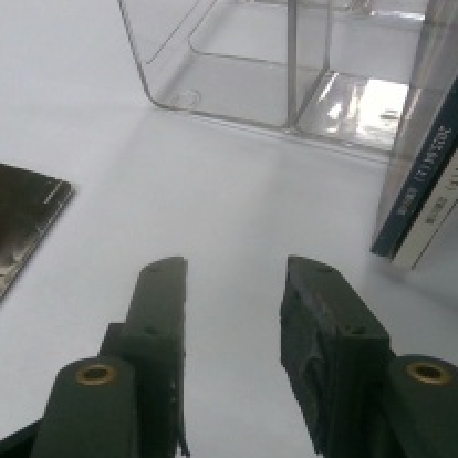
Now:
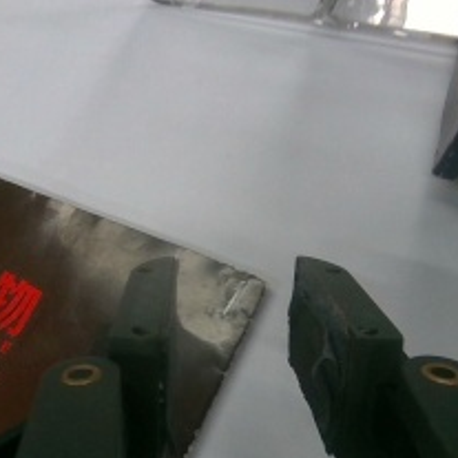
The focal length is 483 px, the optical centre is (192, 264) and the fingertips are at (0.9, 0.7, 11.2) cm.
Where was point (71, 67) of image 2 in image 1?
[85, 151]
